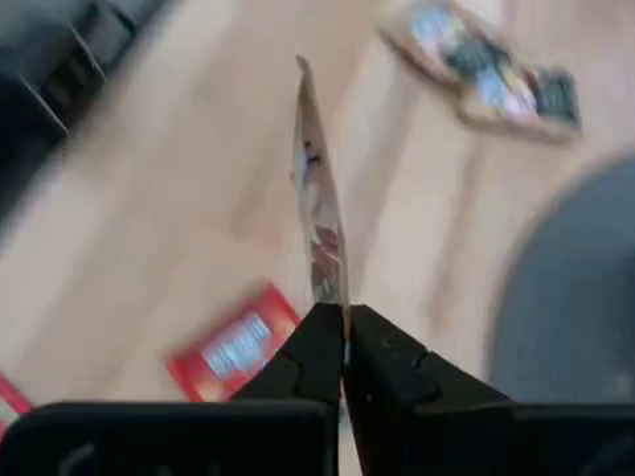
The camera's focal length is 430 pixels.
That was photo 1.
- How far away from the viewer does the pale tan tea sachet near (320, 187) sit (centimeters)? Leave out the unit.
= 11.9
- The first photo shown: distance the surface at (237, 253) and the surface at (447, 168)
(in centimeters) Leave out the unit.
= 13.6
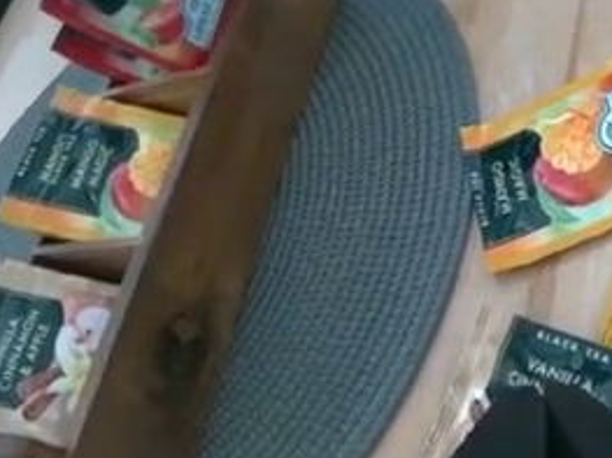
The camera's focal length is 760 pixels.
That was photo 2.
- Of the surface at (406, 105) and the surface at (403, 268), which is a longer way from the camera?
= surface at (406, 105)
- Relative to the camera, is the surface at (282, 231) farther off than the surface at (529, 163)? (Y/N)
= Y
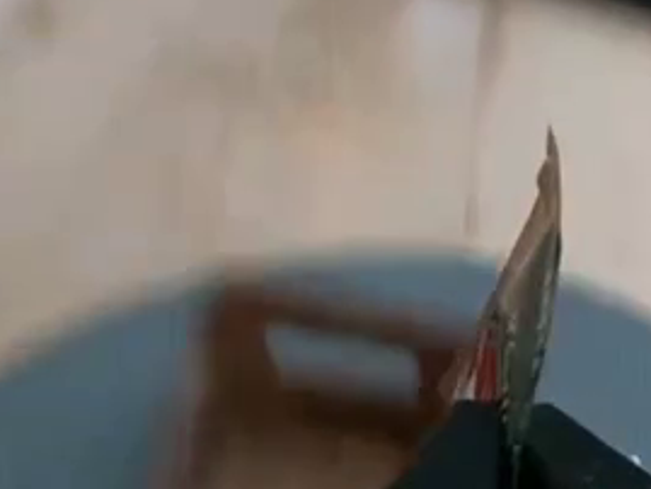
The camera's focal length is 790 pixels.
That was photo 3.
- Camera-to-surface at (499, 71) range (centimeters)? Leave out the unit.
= 37.1
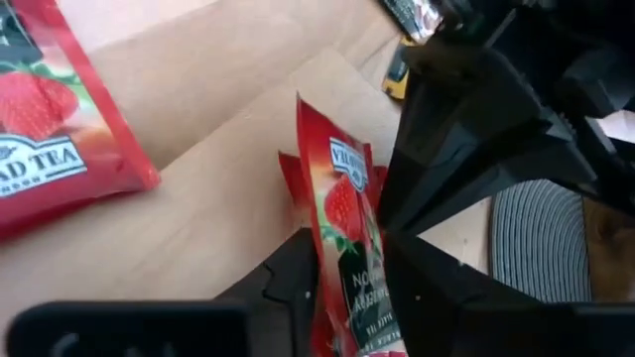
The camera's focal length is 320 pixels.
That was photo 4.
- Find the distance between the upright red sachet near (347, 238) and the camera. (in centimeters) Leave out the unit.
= 11.7
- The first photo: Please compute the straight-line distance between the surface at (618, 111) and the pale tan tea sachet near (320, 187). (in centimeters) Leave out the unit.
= 27.4
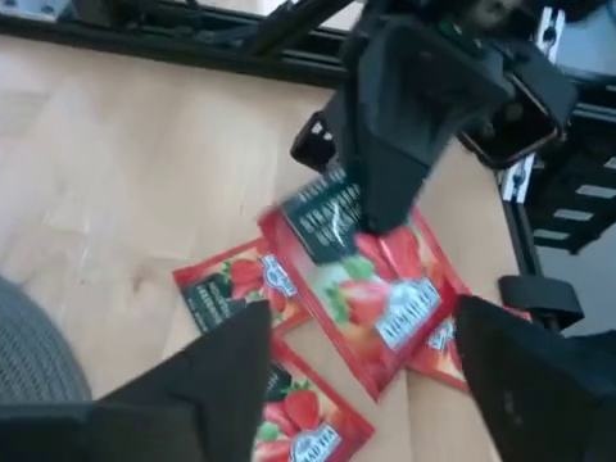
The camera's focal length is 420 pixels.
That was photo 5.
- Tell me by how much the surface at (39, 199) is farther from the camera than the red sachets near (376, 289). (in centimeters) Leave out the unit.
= 13.4
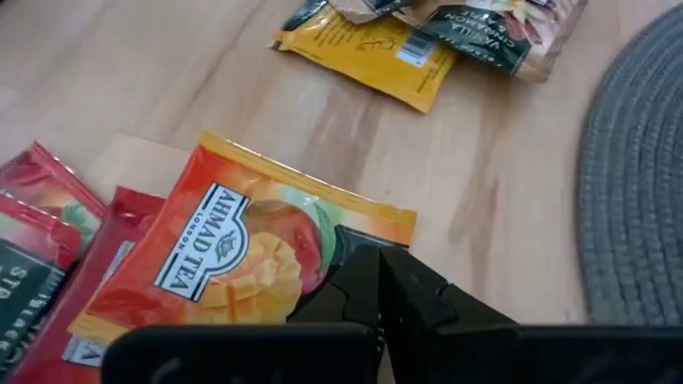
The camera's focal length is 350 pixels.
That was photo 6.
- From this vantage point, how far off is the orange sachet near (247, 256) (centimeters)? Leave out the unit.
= 9.6
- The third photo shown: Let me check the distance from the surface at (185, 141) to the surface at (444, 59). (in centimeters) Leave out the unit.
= 13.5
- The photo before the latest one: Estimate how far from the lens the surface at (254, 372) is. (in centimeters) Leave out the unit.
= 8.6
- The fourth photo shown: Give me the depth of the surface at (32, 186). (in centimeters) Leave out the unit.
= 8.5
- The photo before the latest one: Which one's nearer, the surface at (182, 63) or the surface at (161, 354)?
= surface at (161, 354)
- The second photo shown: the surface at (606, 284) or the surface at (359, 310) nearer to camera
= surface at (606, 284)
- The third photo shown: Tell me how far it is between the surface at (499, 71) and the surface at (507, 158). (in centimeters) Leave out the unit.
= 6.0
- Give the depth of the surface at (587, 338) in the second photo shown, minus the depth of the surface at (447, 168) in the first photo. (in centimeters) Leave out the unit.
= -5.6
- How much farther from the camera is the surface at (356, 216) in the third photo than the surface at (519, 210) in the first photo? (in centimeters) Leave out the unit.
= 4.1
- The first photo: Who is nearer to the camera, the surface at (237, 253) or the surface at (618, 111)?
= surface at (237, 253)
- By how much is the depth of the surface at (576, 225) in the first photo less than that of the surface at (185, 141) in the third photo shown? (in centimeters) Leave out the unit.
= 5.1
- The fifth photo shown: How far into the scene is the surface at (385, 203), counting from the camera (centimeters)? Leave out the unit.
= 15.2
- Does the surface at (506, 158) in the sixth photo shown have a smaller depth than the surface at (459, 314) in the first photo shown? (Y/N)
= Y
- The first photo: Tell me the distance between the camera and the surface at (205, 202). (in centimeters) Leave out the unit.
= 24.0
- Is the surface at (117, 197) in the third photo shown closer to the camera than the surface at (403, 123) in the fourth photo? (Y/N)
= N
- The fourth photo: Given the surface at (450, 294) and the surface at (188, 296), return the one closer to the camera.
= surface at (450, 294)
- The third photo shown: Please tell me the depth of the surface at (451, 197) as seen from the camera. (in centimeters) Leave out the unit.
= 31.1
